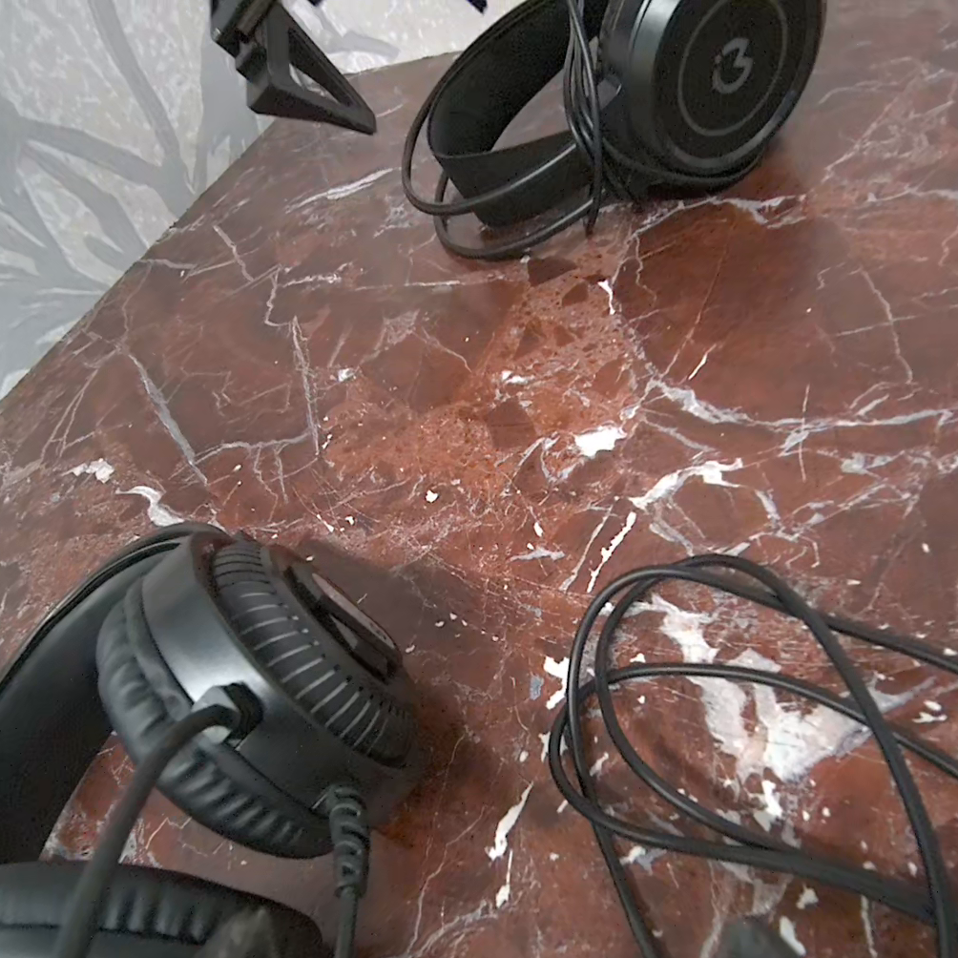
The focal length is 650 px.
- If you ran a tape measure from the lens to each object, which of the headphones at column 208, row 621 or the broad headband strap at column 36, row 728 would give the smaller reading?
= the headphones
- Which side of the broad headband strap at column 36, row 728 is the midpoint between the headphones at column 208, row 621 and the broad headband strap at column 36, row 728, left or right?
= right
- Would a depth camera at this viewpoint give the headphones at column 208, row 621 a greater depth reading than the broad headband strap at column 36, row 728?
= no
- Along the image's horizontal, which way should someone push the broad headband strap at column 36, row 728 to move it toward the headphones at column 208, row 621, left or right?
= right
